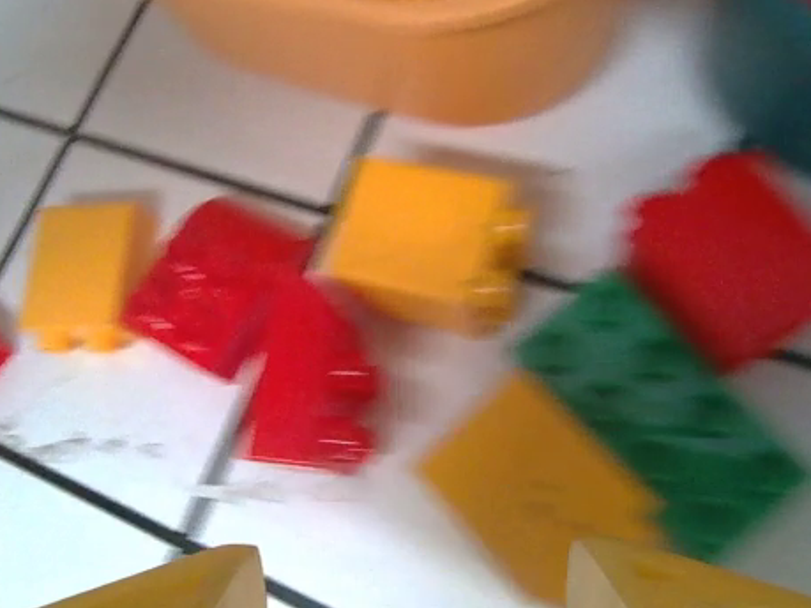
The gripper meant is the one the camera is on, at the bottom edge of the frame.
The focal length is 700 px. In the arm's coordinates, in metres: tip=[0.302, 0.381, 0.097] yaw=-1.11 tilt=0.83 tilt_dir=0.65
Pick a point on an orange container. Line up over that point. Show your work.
Orange container: pixel (493, 50)
Spot straight below the gripper: (481, 577)
Error right in the image: about 0.015 m
Error up in the image: about 0.111 m
Image right, in the arm's axes = (cos(yaw), sin(yaw)) = (cos(-1.11), sin(-1.11)) = (0.445, -0.896)
Image up, in the arm's axes = (-sin(yaw), cos(yaw)) = (0.896, 0.445)
Move = error right * image right + error up * image up = 0.015 * (0.445, -0.896) + 0.111 * (0.896, 0.445) = (0.106, 0.036) m
New position = tip + move = (0.302, 0.381) + (0.106, 0.036) = (0.408, 0.417) m
Length of the move = sqrt(0.106^2 + 0.036^2) = 0.112 m
Lined up before moving (within 0.02 m)? 0.112 >= 0.02, so no
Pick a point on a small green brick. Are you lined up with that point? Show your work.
Small green brick: pixel (606, 354)
Spot straight below the gripper: (481, 577)
Error right in the image: about 0.033 m
Error up in the image: about 0.047 m
Image right, in the arm's axes = (cos(yaw), sin(yaw)) = (cos(-1.11), sin(-1.11)) = (0.445, -0.896)
Image up, in the arm's axes = (-sin(yaw), cos(yaw)) = (0.896, 0.445)
Move = error right * image right + error up * image up = 0.033 * (0.445, -0.896) + 0.047 * (0.896, 0.445) = (0.057, -0.009) m
New position = tip + move = (0.302, 0.381) + (0.057, -0.009) = (0.359, 0.372) m
Length of the move = sqrt(0.057^2 + (-0.009)^2) = 0.058 m
Lined up (within 0.02 m)? 0.058 >= 0.02, so no
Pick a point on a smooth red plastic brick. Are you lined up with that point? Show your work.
Smooth red plastic brick: pixel (725, 253)
Spot straight below the gripper: (481, 577)
Error right in the image: about 0.059 m
Error up in the image: about 0.063 m
Image right, in the arm's axes = (cos(yaw), sin(yaw)) = (cos(-1.11), sin(-1.11)) = (0.445, -0.896)
Image up, in the arm's axes = (-sin(yaw), cos(yaw)) = (0.896, 0.445)
Move = error right * image right + error up * image up = 0.059 * (0.445, -0.896) + 0.063 * (0.896, 0.445) = (0.083, -0.025) m
New position = tip + move = (0.302, 0.381) + (0.083, -0.025) = (0.385, 0.356) m
Length of the move = sqrt(0.083^2 + (-0.025)^2) = 0.087 m
Lined up (within 0.02 m)? 0.087 >= 0.02, so no
